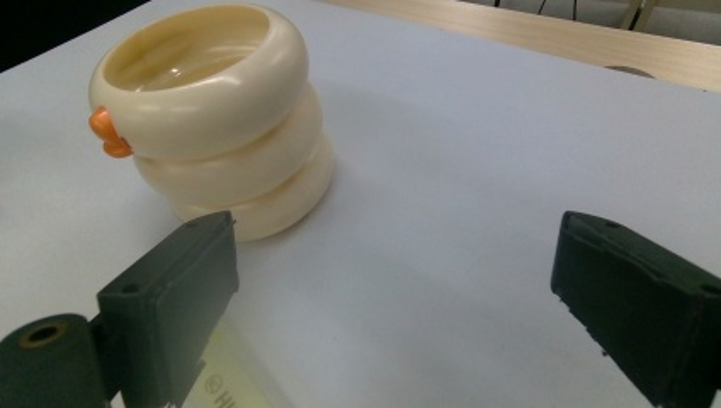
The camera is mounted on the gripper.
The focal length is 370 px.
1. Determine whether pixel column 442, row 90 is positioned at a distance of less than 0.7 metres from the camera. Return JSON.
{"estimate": true}
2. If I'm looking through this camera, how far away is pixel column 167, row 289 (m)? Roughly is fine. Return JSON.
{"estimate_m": 0.06}
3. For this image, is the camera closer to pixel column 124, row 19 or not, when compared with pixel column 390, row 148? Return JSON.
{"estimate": false}
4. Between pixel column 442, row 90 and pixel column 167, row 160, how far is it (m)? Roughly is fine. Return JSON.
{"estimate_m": 0.20}
